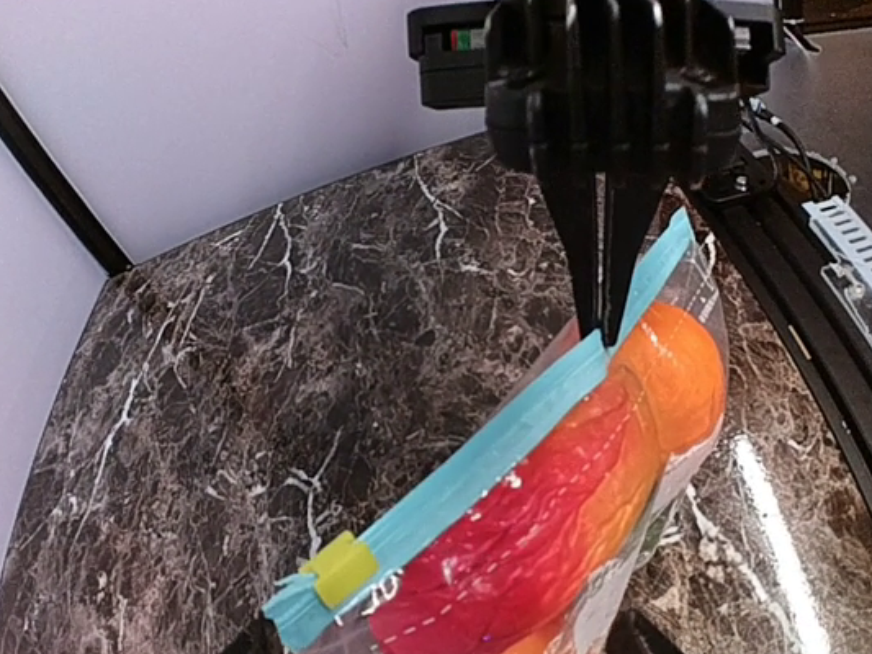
**Question:** To keep a tool well away from the light blue zip strip, on which side of the yellow zip slider should it wait, right or left in the image?
**Answer:** left

**Question:** Would nudging the yellow zip slider rightward in the camera's view give it more room from the light blue zip strip?
**Answer:** no

